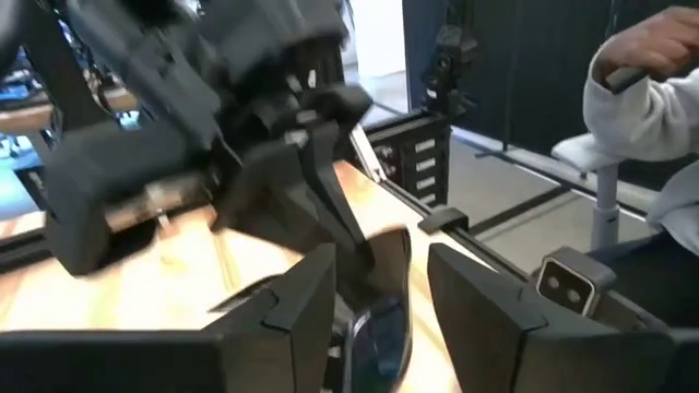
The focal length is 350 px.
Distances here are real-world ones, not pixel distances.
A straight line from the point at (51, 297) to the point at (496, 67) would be 2539 mm long.
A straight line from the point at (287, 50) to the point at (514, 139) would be 2560 mm long.
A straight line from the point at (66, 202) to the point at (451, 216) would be 388 mm long.
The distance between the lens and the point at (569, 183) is 2026 mm.
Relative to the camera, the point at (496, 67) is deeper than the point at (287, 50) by 2193 mm.
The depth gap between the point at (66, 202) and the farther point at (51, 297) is 301 mm.
